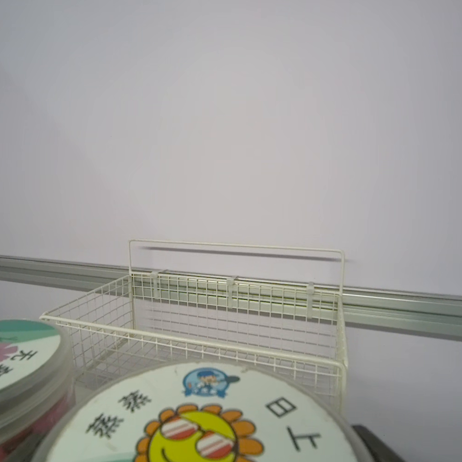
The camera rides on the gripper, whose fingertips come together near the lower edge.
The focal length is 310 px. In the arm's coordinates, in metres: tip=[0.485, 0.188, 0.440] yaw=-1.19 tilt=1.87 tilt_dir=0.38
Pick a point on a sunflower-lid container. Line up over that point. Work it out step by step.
Sunflower-lid container: pixel (200, 458)
Going straight down, the gripper lands at: (198, 444)
Error right in the picture ~ 0.000 m
Error up in the picture ~ -0.025 m
Picture right, in the arm's axes = (cos(yaw), sin(yaw)) = (cos(-1.19), sin(-1.19)) = (0.372, -0.928)
Picture up, in the arm's axes = (-sin(yaw), cos(yaw)) = (0.928, 0.372)
Move = error right * picture right + error up * picture up = 0.000 * (0.372, -0.928) + (-0.025) * (0.928, 0.372) = (-0.023, -0.009) m
New position = tip + move = (0.485, 0.188) + (-0.023, -0.009) = (0.462, 0.179) m
Distance to move = sqrt((-0.023)**2 + (-0.009)**2) = 0.025 m
Lined up to begin with (within 0.02 m)? 0.025 >= 0.02, so no
